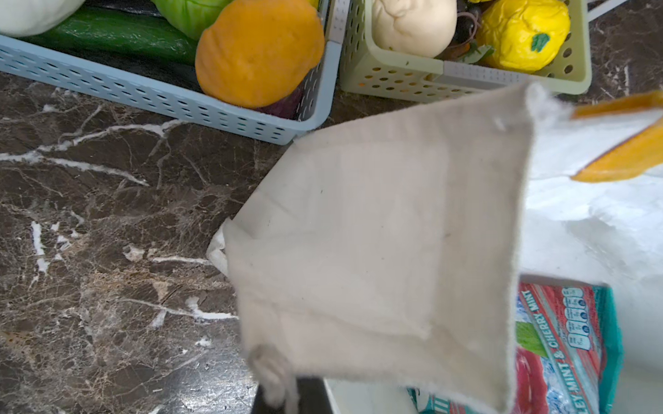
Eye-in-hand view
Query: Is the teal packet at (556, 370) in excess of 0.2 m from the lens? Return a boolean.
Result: True
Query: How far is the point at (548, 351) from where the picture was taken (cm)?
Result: 24.7 cm.
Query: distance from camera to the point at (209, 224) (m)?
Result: 0.262 m.
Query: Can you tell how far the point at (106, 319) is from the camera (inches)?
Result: 9.1 in.
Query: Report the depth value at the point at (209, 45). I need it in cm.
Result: 17.6 cm.
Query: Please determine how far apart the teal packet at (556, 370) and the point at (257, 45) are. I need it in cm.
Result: 28.5 cm.
